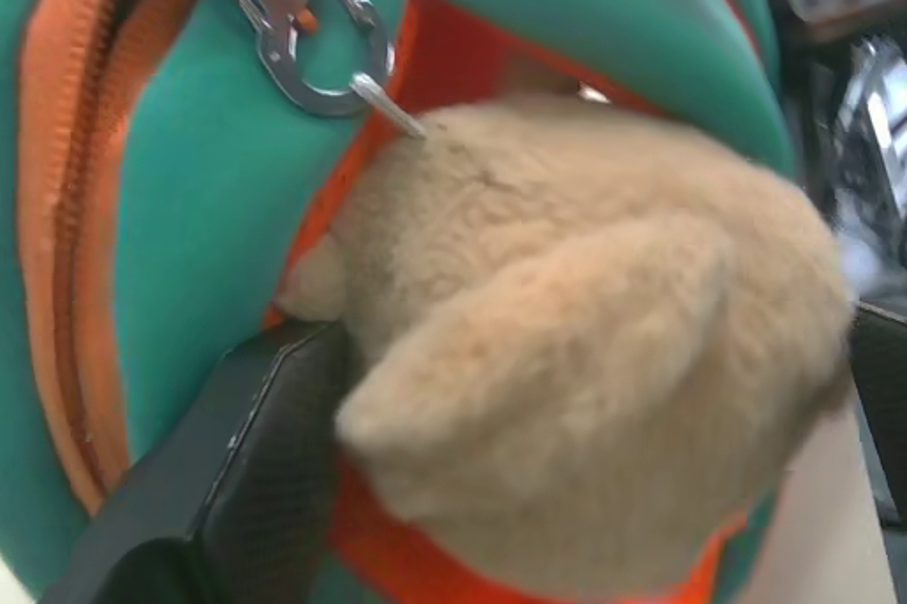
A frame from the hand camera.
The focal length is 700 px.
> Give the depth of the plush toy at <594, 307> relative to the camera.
69 millimeters
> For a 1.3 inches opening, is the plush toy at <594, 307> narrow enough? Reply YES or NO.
NO
